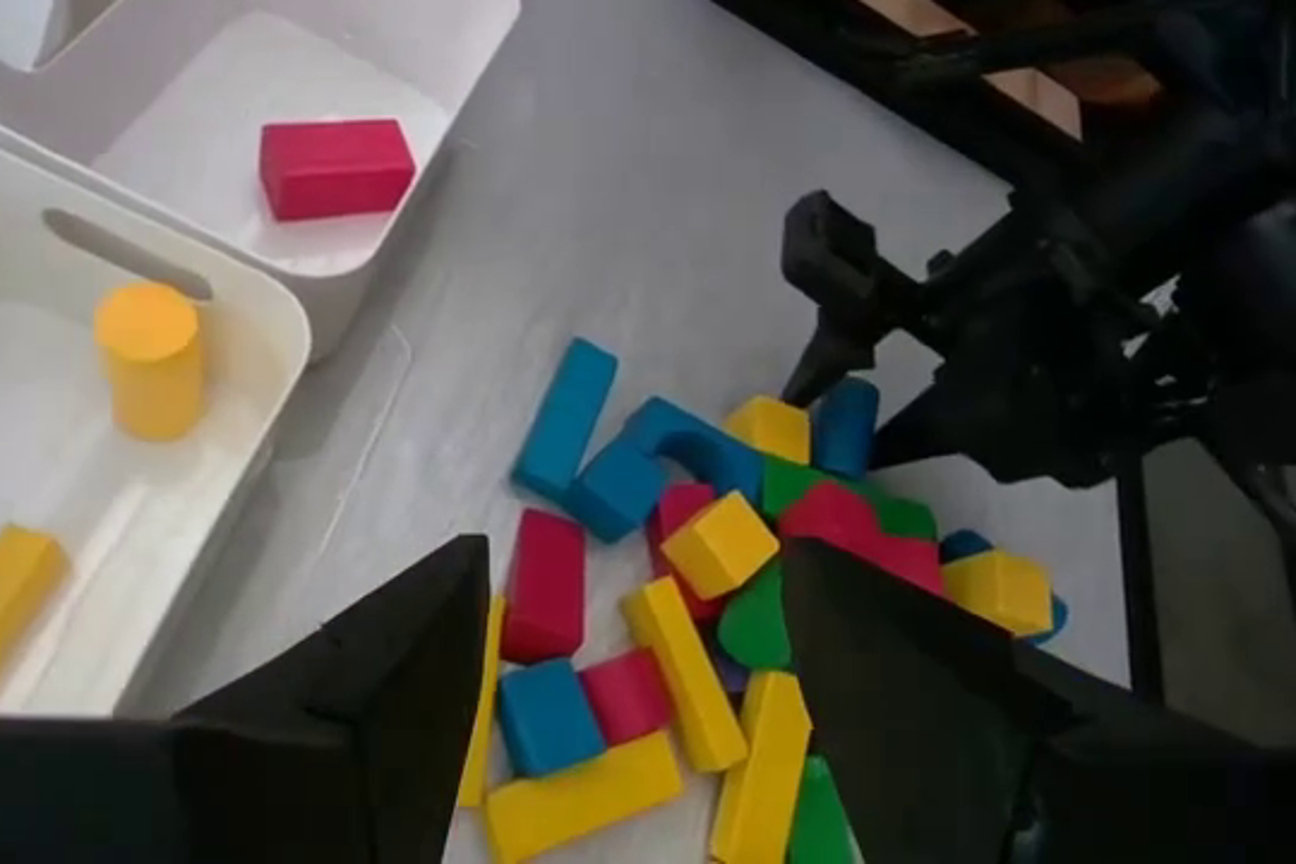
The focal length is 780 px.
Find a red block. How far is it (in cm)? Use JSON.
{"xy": [334, 166], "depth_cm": 32.9}
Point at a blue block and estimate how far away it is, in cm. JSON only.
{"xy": [553, 740], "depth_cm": 27.8}
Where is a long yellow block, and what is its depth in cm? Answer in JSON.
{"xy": [757, 807], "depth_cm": 29.5}
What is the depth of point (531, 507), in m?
0.338
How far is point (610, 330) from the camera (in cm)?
39.2
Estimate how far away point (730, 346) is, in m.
0.416
